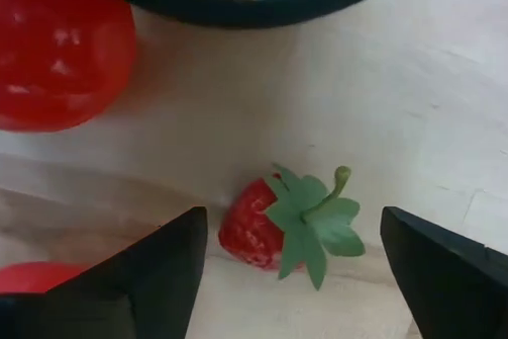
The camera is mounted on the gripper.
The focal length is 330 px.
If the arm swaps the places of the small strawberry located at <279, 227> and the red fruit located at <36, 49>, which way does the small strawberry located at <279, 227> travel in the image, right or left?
left
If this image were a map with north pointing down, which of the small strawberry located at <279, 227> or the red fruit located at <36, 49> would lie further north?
the small strawberry
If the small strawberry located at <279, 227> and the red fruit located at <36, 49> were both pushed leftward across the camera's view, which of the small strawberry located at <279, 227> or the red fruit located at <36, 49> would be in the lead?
the red fruit
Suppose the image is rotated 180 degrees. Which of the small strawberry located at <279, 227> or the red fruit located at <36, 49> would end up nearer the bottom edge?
the red fruit
